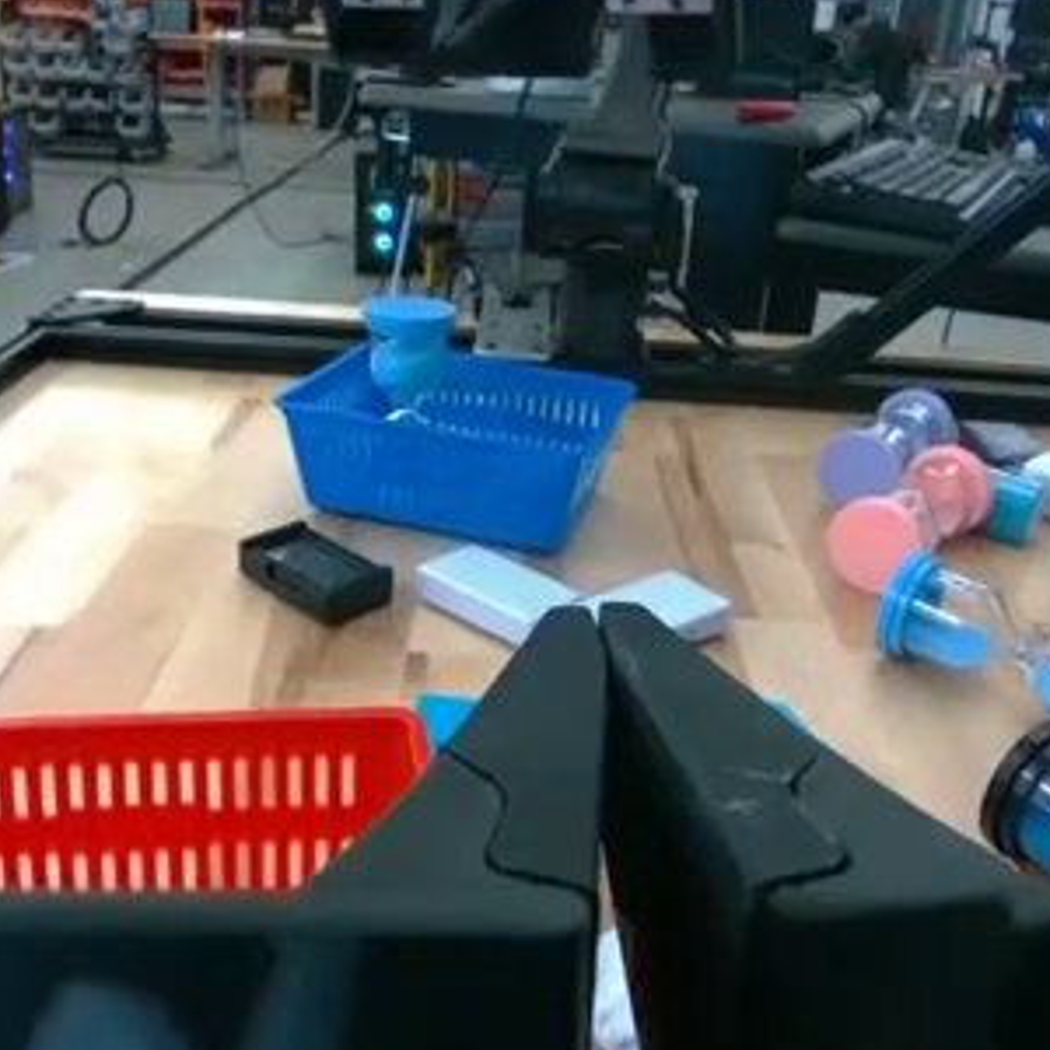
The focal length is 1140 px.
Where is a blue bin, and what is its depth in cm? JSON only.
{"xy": [456, 449], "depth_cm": 51.6}
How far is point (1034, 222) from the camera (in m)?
0.698
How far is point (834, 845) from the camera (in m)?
0.062
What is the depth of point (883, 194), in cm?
98.0
